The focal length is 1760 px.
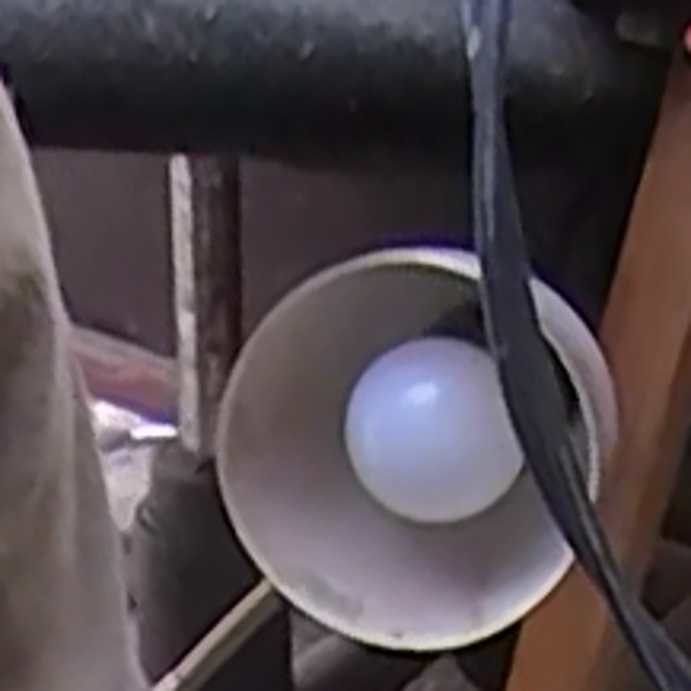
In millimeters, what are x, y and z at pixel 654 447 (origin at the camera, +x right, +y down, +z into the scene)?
(102, 33, 578)

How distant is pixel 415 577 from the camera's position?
1.931 feet

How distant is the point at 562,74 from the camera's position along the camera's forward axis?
550 mm

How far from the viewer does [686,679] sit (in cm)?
43.8

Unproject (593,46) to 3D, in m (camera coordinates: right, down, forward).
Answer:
(0.077, -0.092, 0.548)

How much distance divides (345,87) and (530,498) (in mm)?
164

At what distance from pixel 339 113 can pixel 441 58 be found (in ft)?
0.13

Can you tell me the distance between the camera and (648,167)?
1.888ft

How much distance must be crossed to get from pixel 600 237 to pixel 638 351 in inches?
1.61

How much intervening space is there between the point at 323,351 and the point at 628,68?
0.14 m

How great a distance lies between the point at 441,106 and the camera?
1.693 ft

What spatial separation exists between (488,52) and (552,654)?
26.4 centimetres

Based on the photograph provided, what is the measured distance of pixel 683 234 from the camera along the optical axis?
22.41 inches

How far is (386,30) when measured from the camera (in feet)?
1.71

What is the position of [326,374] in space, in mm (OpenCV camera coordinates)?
(-6, 10, 619)

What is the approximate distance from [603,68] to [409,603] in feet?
0.60

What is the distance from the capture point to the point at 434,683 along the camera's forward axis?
41.27 inches

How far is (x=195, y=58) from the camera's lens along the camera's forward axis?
0.51 m
